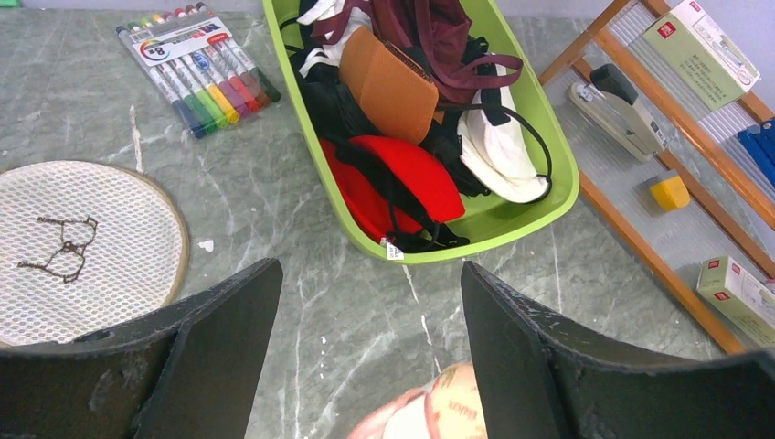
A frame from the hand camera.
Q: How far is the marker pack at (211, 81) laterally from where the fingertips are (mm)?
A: 175 mm to the left to line up with the marker pack at (211, 81).
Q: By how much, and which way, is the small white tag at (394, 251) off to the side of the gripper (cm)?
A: Probably 1.2 cm to the right.
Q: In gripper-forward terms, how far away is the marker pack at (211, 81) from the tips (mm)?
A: About 281 mm along the axis.
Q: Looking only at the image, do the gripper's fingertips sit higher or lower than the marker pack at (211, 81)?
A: In the image, the gripper's fingertips appear lower than the marker pack at (211, 81).
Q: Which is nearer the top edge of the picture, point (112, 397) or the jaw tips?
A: The jaw tips are closer to the top edge than point (112, 397).
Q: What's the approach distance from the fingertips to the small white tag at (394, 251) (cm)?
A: 10.3 cm from the fingertips.
